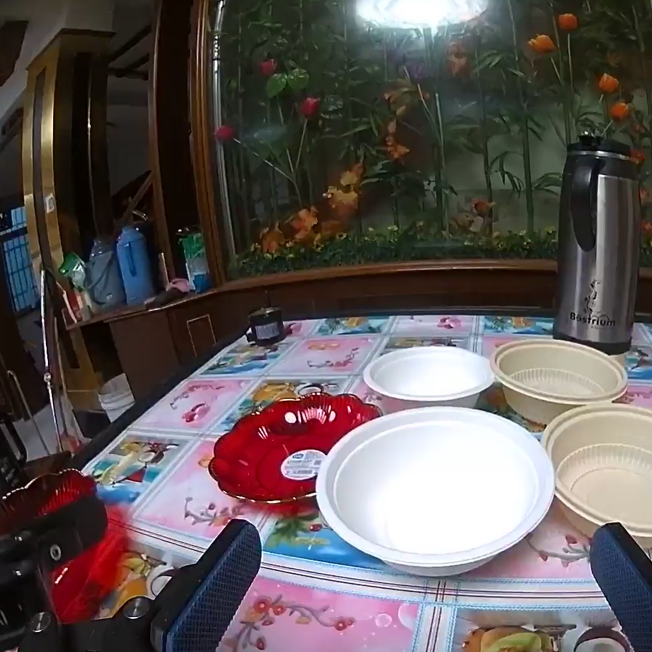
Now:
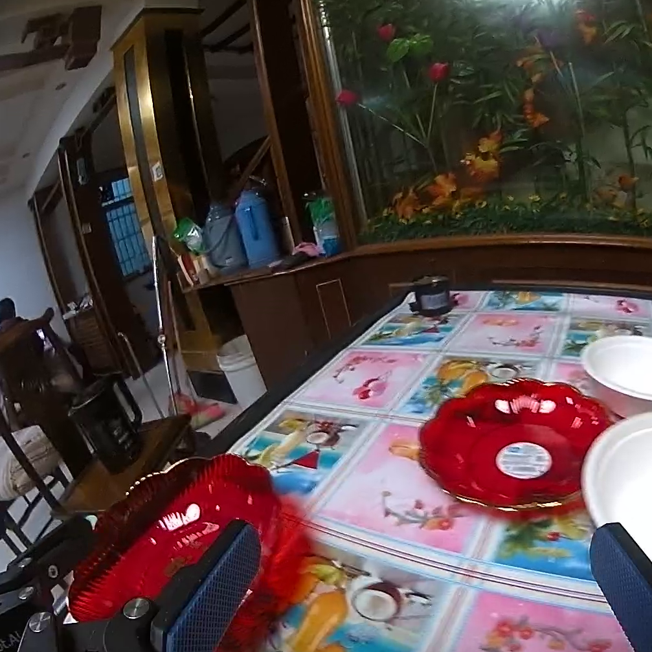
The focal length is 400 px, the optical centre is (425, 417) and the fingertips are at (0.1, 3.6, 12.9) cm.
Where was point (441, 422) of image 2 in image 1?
[235, 436]
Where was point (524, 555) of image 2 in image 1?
[288, 544]
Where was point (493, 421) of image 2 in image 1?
[285, 433]
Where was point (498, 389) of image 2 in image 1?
[291, 404]
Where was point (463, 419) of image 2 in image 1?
[256, 433]
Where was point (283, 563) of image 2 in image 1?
[106, 559]
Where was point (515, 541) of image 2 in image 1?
[281, 533]
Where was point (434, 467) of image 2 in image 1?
[222, 474]
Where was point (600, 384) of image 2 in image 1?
[373, 391]
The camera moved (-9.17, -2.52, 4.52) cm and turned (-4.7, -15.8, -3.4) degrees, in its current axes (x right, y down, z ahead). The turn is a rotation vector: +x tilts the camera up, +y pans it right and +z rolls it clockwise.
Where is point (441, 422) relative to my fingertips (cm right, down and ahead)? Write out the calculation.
Match in image 1: (235, 436)
Lens distortion: too large to triangulate
Estimated depth ≈ 34.5 cm
Right of the camera = (x - centre x) · depth / focal length = (441 - 425) · 34.5 / 400 = 1.4 cm
Down from the camera = (y - centre y) · depth / focal length = (422 - 417) · 34.5 / 400 = 0.4 cm
From the fingertips = (right, down, depth) - fingertips = (1.4, 0.4, 34.5) - (0.1, 3.6, 12.9) = (1.3, -3.2, 21.6) cm
Between the fingers? no
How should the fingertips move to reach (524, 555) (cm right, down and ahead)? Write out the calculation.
Match in image 1: (288, 544)
Lens distortion: too large to triangulate
Estimated depth ≈ 24.5 cm
Right of the camera ≈ 6.5 cm
Down from the camera ≈ 9.0 cm
From the fingertips = (right, down, depth) - fingertips = (6.5, 9.0, 24.5) - (0.1, 3.6, 12.9) = (6.4, 5.4, 11.6) cm
Between the fingers? no
